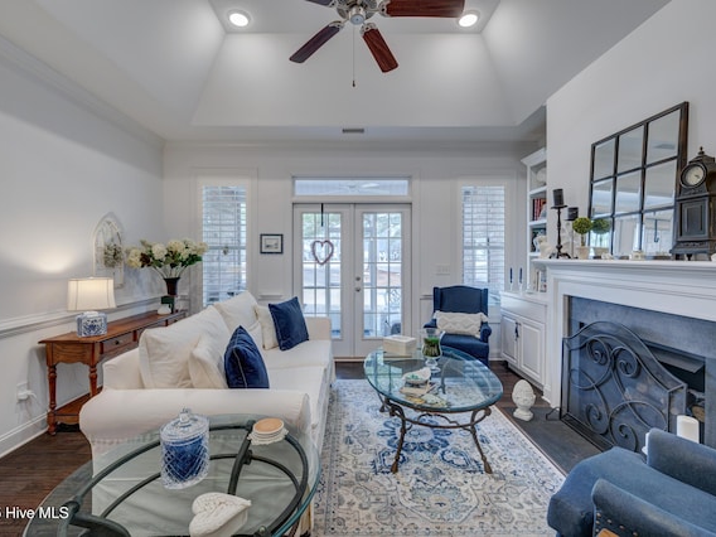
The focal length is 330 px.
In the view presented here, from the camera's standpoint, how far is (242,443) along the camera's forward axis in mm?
1386

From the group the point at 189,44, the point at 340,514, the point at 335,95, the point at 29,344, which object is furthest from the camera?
the point at 335,95

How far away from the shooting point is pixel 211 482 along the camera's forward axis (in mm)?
1185

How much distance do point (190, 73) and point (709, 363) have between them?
4572 millimetres

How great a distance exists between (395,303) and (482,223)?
1564mm

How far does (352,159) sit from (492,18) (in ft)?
6.74

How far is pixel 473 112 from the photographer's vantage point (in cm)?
370

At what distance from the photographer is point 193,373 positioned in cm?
174

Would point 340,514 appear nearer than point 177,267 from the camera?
Yes

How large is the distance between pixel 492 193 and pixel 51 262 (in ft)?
15.4

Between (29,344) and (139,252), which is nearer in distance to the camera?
(29,344)

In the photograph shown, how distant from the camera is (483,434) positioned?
99.0 inches

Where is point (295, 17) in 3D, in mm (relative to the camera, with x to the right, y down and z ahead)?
(-579, -2343, 3084)

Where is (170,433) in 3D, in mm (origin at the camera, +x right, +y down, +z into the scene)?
(-643, 565, 1141)

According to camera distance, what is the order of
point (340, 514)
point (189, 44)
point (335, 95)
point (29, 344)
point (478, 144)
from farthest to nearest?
point (478, 144)
point (335, 95)
point (189, 44)
point (29, 344)
point (340, 514)

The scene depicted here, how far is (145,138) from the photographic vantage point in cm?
397

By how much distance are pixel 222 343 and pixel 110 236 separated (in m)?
2.24

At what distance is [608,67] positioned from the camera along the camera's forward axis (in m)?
2.55

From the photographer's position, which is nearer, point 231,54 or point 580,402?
point 580,402

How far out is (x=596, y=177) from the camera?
2667 mm

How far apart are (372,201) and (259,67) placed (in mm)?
1940

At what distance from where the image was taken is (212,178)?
14.4 feet

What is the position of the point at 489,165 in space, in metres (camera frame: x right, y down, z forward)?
(1.73, -1.35, 4.34)
